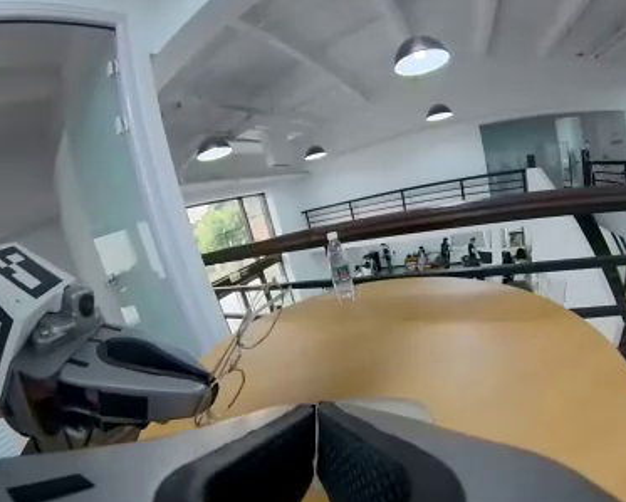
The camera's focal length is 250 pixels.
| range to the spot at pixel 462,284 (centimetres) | 71 |
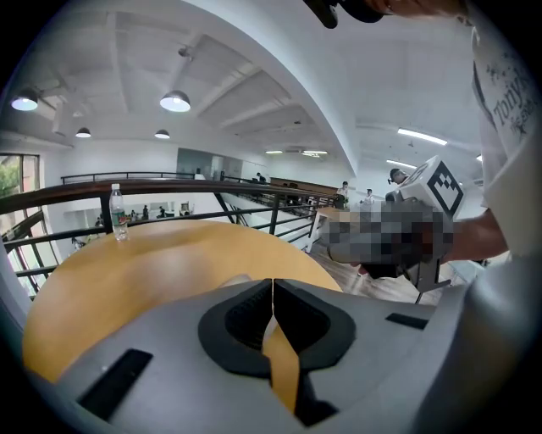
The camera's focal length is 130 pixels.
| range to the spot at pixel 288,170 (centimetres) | 617 |
